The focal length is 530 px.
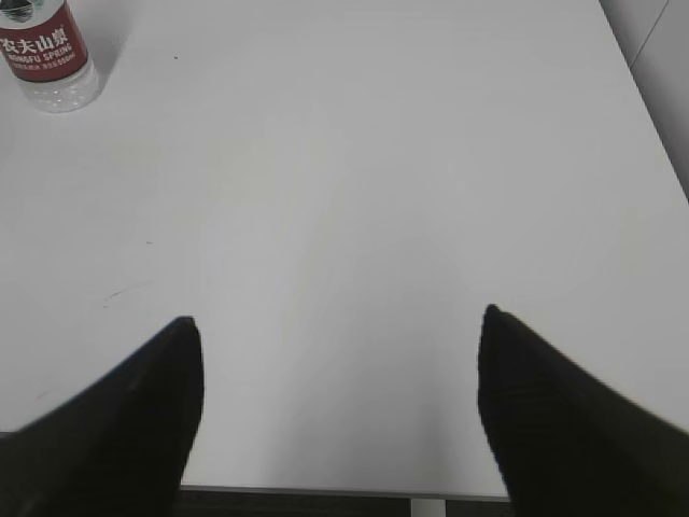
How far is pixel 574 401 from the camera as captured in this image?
8.3 centimetres

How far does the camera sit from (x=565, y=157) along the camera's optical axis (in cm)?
44.1

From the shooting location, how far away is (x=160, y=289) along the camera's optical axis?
1.145ft

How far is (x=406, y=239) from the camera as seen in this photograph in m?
0.383

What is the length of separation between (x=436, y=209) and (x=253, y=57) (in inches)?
9.12

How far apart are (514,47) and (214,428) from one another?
1.447ft

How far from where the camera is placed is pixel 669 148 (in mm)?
467

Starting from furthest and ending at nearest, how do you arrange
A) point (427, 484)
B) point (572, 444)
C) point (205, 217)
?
1. point (205, 217)
2. point (427, 484)
3. point (572, 444)

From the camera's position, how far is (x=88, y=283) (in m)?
0.348

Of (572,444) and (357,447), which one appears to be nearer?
(572,444)

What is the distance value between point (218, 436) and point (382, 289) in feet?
0.451

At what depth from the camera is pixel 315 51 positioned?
50.4cm

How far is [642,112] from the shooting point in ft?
1.573

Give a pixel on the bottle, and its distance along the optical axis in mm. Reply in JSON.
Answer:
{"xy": [45, 59], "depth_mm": 399}

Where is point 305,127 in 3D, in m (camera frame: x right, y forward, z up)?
(-0.035, 0.444, 0.094)

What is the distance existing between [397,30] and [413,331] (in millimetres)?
327

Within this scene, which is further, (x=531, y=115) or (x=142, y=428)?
(x=531, y=115)

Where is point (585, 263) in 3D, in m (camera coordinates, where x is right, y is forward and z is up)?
(0.171, 0.381, -0.017)
